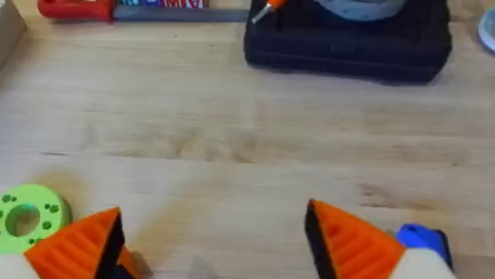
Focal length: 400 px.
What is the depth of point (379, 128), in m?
0.462
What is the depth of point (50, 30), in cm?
56.8
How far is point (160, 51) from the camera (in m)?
0.536
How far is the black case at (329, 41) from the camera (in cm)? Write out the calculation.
Physical span ≈ 22.6 cm
Opposite edges: (244, 41), (451, 41)
Apparent span = 451 - 244 = 207 px
Depth = focal length × physical span / apparent span = 400 × 22.6 / 207 = 43.7 cm
